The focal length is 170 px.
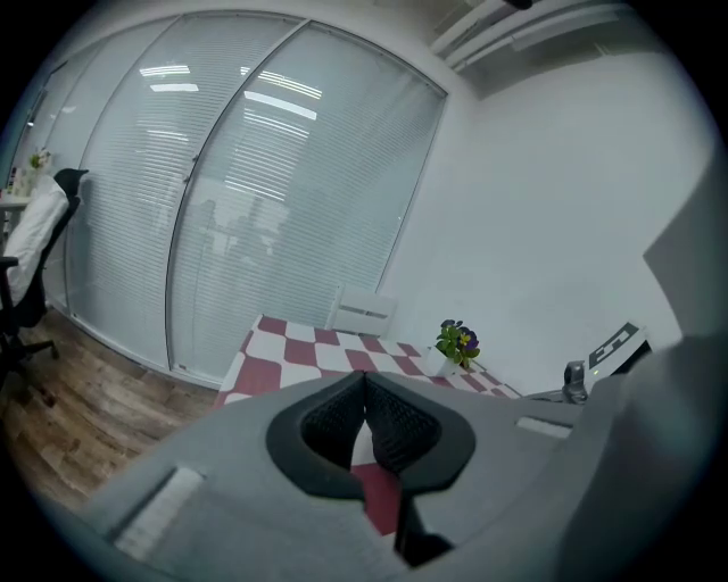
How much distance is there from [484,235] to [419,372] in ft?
2.40

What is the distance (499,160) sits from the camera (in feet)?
2.21

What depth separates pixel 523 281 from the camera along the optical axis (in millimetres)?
528

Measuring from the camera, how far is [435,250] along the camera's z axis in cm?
99.5

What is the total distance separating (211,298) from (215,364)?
0.38 metres

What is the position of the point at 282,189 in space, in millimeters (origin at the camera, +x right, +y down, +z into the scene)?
(-361, -447, 656)

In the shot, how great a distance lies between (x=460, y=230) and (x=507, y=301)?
481 millimetres

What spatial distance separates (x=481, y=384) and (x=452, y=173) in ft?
3.81

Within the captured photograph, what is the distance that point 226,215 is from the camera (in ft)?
1.97

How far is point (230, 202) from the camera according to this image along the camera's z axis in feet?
1.94

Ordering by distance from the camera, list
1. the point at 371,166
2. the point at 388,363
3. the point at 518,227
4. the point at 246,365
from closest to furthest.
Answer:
1. the point at 246,365
2. the point at 388,363
3. the point at 518,227
4. the point at 371,166

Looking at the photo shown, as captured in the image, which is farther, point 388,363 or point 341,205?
point 341,205

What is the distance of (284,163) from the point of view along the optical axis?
0.62m

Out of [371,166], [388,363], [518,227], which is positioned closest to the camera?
[388,363]

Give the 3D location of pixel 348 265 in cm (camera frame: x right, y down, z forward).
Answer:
(-7.8, -12.3, 85.6)

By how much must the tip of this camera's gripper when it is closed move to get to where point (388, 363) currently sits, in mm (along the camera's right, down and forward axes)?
(51, 126, 288)

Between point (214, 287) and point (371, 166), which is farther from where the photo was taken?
point (371, 166)

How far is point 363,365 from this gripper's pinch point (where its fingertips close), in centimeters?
26.8

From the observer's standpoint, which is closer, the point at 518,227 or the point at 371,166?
the point at 518,227

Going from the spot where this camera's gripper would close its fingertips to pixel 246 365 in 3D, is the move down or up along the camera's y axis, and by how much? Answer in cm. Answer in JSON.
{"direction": "down", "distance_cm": 6.5}

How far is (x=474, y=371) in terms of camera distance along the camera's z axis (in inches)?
19.92

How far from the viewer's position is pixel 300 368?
273mm

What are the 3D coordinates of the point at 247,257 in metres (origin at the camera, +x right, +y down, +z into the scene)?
(-0.525, -0.146, 0.680)

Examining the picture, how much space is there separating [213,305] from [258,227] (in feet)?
1.42

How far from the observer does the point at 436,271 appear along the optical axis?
0.95 meters

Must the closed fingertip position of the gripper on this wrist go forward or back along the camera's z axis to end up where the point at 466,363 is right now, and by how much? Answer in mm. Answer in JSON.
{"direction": "forward", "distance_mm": 260}

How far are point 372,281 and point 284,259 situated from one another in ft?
1.50
